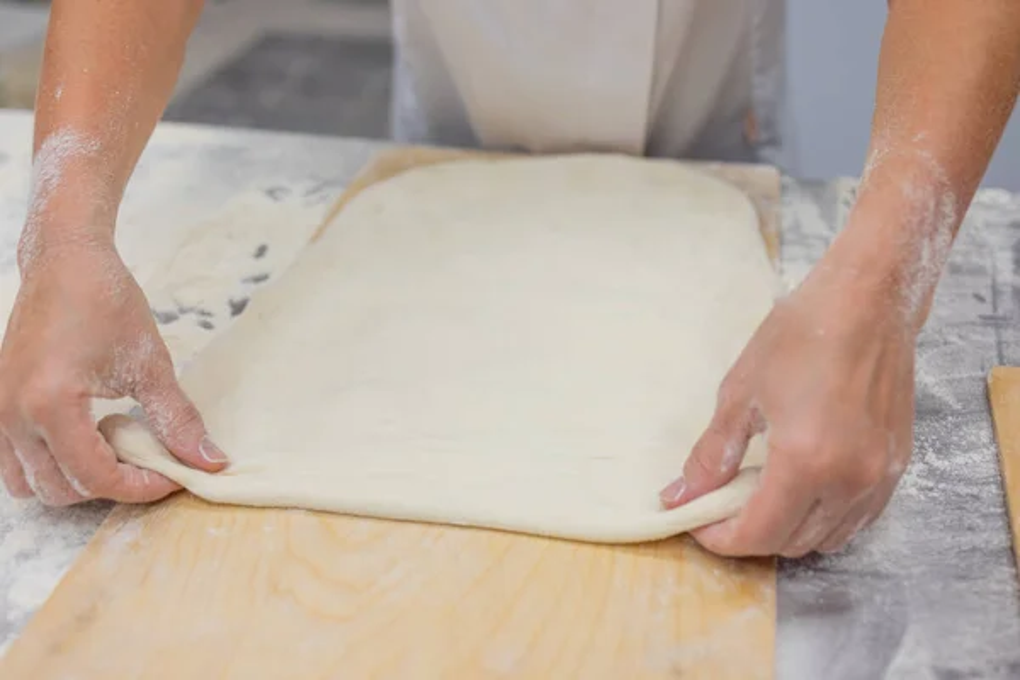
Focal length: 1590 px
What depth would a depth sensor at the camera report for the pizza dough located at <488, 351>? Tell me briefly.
I'd estimate 0.887 meters.

